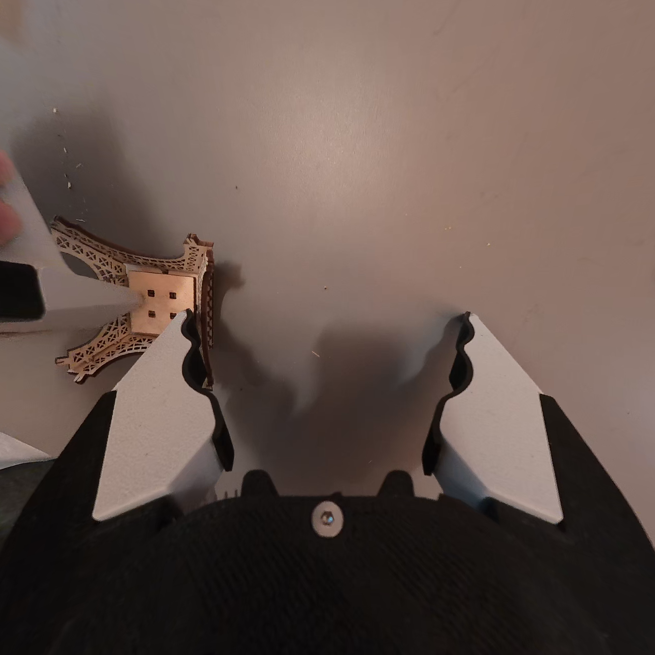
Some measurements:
What's the depth to pixel (x=415, y=345)?
a. 15.0 cm
b. 21.0 cm
Answer: a. 15.0 cm
Would you say pixel (x=195, y=250) sits under 20 cm away from the camera?
a. Yes
b. No
Answer: a. Yes
what's the real distance pixel (x=364, y=390) to pixel (x=415, y=345)
a. 3.9 cm
b. 7.2 cm
Answer: a. 3.9 cm
Give me the range from the camera to pixel (x=364, y=390).
a. 26.0 cm
b. 15.8 cm
Answer: b. 15.8 cm
Seen from the camera, which is farther off, pixel (x=310, y=244) or pixel (x=253, y=535)?
a. pixel (x=253, y=535)
b. pixel (x=310, y=244)
Answer: b. pixel (x=310, y=244)
Quick one: depth of pixel (x=213, y=133)?
a. 28.6 cm
b. 13.1 cm
c. 6.0 cm
d. 2.7 cm
Answer: b. 13.1 cm
i need the depth for pixel (x=542, y=40)
a. 7.8 cm
b. 11.4 cm
Answer: b. 11.4 cm
